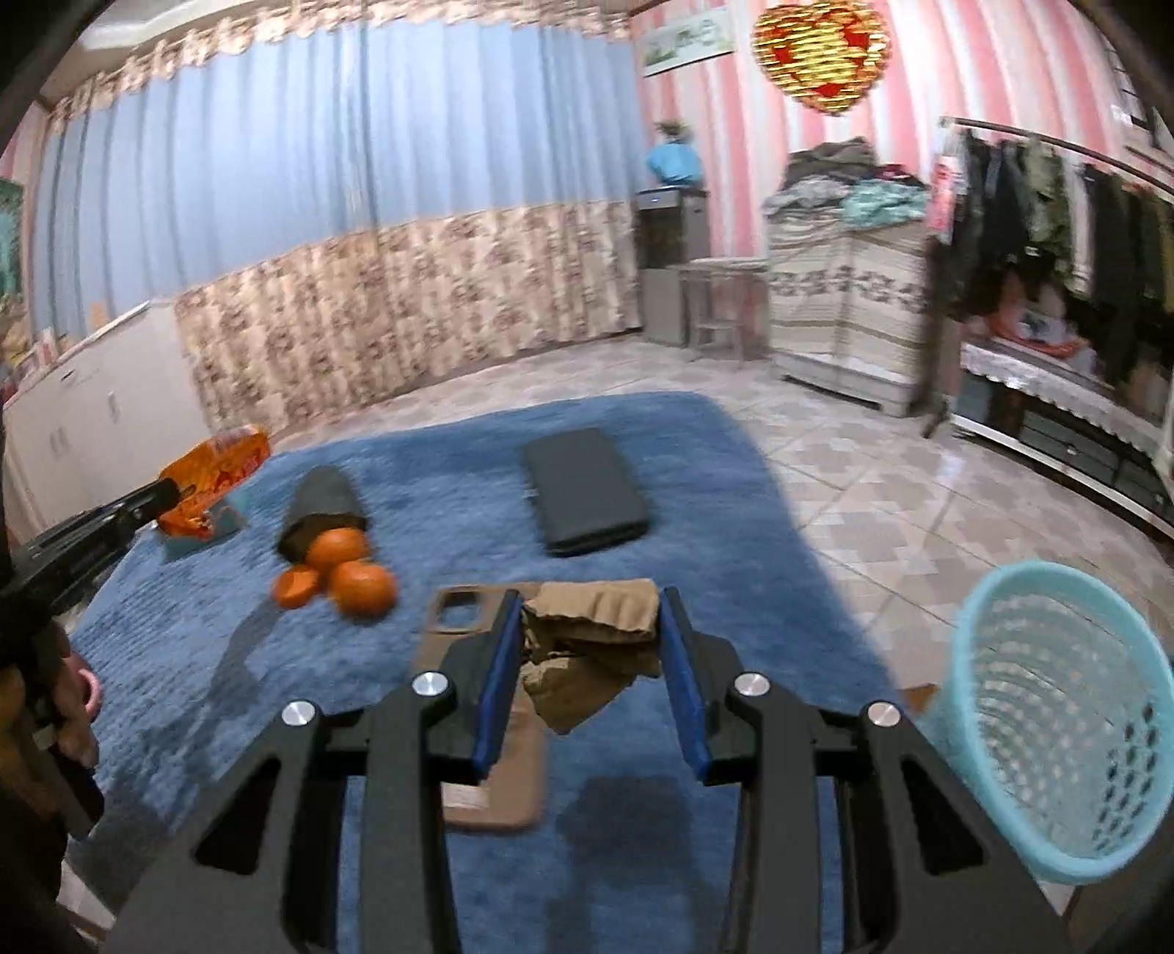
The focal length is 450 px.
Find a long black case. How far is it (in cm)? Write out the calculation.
Position in the image: (588, 505)
Endpoints: (533, 503), (631, 478)
Size in the image = √((631 - 533)² + (503 - 478)²) = 101 px
True size ≈ 7.8 cm
Depth = focal length × true size / size in the image = 450 × 7.8 / 101 = 34.8 cm
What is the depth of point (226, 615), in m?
0.266
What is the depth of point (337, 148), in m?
1.585
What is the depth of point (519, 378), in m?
2.449
